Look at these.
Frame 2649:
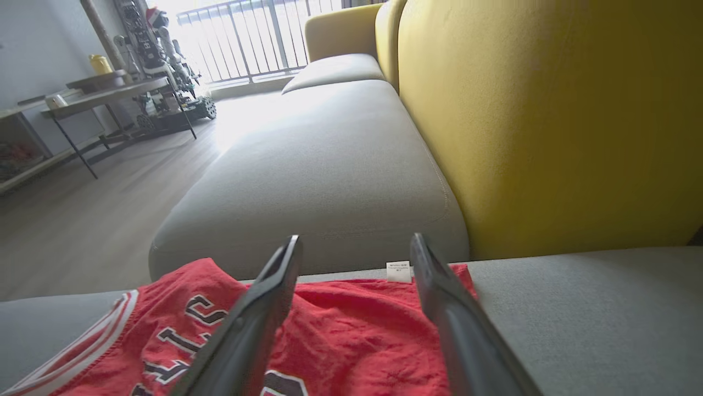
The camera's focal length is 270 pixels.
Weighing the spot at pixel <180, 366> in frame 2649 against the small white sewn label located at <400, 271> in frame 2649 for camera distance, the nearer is the spot at pixel <180, 366> in frame 2649.
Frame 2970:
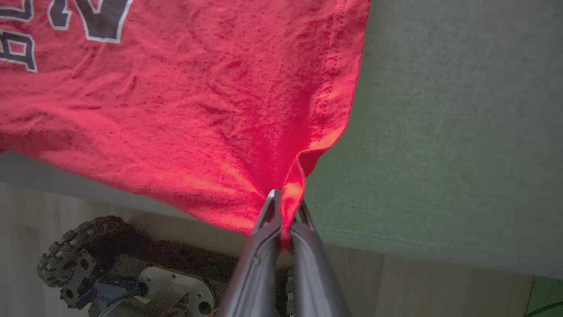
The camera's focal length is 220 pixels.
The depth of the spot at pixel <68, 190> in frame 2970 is 21.2 cm.
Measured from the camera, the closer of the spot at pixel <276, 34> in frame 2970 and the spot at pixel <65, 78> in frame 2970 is the spot at pixel <276, 34> in frame 2970.
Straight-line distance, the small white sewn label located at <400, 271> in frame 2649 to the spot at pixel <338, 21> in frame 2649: 222.7 cm.
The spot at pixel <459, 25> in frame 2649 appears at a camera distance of 45.4 cm.
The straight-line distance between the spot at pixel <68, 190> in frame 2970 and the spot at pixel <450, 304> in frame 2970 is 77.1 cm.
